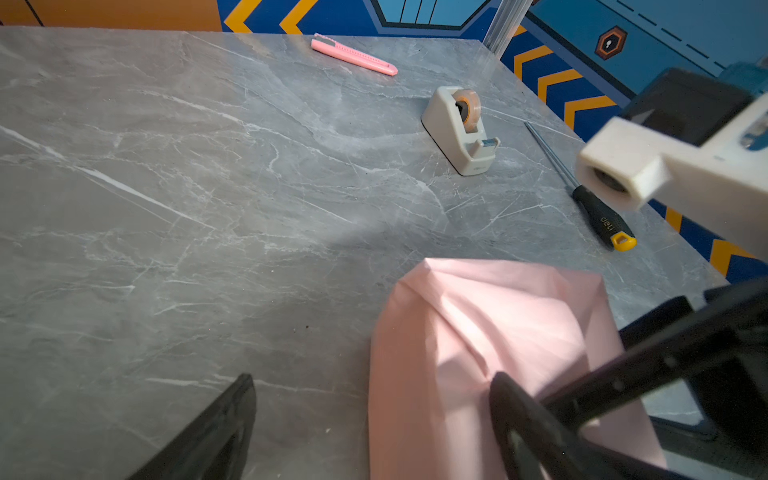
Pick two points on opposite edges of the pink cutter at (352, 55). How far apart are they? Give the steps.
Real size ≈ 13.9 cm
Edge pixels: (312, 39), (395, 74)
Size in the image = √((395 - 312)² + (74 - 39)²) = 90 px
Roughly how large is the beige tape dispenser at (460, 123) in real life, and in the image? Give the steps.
Real size ≈ 11.9 cm
Edge pixels: (436, 90), (490, 164)
Size in the image = √((490 - 436)² + (164 - 90)²) = 92 px
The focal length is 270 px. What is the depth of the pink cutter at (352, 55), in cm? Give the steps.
Distance from the camera = focal length · real size / size in the image = 270 · 13.9 / 90 = 41.7 cm
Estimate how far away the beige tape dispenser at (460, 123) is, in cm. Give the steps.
Distance from the camera = focal length · real size / size in the image = 270 · 11.9 / 92 = 34.9 cm
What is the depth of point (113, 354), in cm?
18.2
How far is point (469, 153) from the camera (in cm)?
34.6
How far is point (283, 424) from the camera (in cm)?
18.5
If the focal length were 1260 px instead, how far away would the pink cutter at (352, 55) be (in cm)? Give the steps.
Distance from the camera = focal length · real size / size in the image = 1260 · 13.9 / 90 = 194.6 cm
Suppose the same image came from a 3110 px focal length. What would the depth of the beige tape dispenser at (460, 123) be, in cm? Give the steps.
Distance from the camera = focal length · real size / size in the image = 3110 · 11.9 / 92 = 402.3 cm
